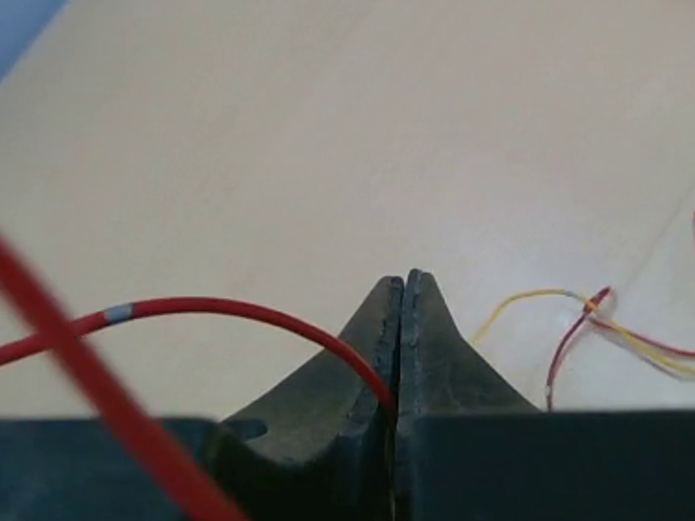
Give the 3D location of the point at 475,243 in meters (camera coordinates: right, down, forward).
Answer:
(0.051, -0.007, 0.286)

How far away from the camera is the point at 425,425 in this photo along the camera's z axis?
0.114 feet

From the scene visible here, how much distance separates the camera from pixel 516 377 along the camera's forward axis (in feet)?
0.839

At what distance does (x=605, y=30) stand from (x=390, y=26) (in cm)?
11.5

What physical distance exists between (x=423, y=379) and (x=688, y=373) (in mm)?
166

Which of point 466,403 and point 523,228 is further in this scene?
point 523,228

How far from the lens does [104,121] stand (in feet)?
1.539

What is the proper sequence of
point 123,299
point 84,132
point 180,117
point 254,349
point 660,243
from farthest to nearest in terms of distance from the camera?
point 84,132 → point 180,117 → point 123,299 → point 254,349 → point 660,243

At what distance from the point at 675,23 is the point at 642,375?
0.468 ft

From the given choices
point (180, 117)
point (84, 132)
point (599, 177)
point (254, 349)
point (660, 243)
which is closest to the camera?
point (660, 243)

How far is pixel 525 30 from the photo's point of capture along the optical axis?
1.027ft

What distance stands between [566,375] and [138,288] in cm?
22.9

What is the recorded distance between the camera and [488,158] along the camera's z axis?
298 millimetres

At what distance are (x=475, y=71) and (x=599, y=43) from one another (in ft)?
0.186

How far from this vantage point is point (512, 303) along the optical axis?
0.267 m

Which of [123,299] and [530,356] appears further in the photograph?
[123,299]

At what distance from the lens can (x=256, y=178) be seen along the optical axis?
371mm

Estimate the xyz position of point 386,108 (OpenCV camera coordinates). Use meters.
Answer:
(0.019, -0.072, 0.341)

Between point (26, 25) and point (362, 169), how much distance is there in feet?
1.412

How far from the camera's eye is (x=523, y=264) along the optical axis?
10.66 inches

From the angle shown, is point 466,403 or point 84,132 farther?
point 84,132

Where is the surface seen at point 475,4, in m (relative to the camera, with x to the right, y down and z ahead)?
(0.061, -0.122, 0.336)

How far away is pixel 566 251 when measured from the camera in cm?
26.3
